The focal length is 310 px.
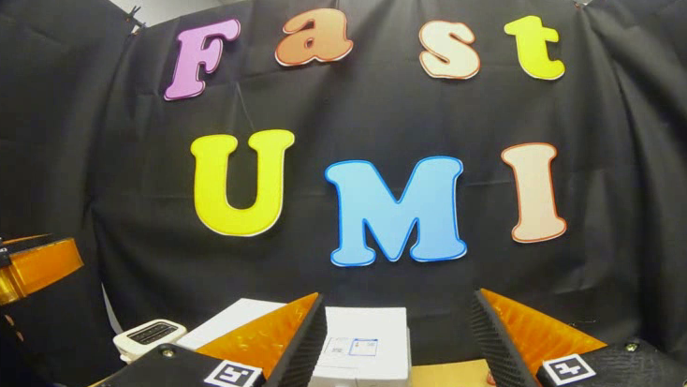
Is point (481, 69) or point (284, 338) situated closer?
point (284, 338)

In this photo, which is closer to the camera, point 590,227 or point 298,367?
point 298,367

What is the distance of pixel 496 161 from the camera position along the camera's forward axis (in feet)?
2.324

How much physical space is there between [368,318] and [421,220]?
0.999 ft

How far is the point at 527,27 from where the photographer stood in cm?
68.6

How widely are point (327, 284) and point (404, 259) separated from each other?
0.213 m

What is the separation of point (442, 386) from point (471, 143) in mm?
715

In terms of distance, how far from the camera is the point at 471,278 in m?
0.704

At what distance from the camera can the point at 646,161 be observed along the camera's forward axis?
1.616 ft

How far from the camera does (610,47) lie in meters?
0.554

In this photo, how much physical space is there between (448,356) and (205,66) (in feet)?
3.939

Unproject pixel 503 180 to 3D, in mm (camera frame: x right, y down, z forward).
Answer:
(415, -34, 703)

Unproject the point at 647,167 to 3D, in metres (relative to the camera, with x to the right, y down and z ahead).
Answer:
(0.812, -0.059, 0.491)

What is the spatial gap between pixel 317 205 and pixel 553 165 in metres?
0.654

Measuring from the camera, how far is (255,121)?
77.0 centimetres

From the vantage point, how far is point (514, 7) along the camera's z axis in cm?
69.8

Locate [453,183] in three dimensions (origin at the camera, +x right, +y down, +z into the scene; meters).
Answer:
(0.278, -0.027, 0.725)

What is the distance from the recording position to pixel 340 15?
76.1 centimetres

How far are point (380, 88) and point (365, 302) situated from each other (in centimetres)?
63.9

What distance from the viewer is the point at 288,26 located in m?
0.777
